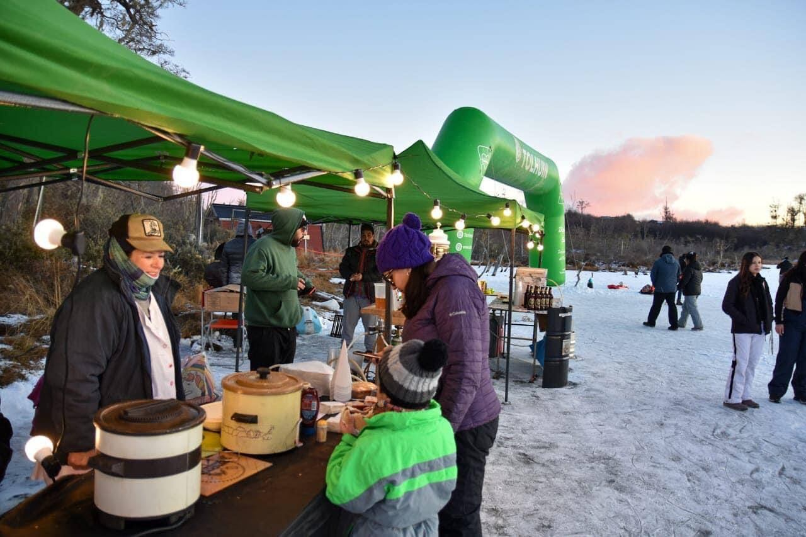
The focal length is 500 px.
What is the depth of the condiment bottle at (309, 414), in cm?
219.7
